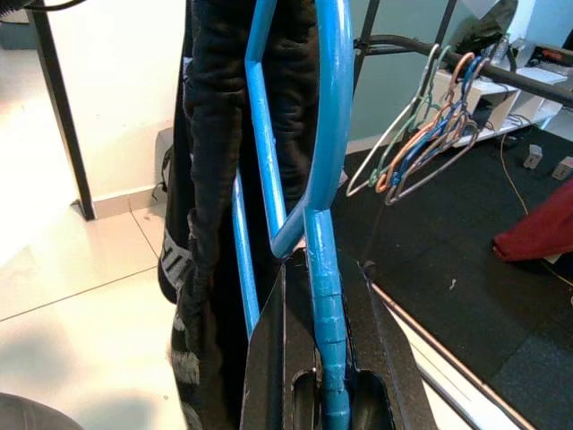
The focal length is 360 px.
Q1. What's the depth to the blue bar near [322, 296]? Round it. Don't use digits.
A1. Three inches

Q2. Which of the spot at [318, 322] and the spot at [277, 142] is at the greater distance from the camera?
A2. The spot at [277, 142]

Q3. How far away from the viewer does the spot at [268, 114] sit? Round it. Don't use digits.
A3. Six inches

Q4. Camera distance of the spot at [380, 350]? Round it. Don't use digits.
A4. Three inches

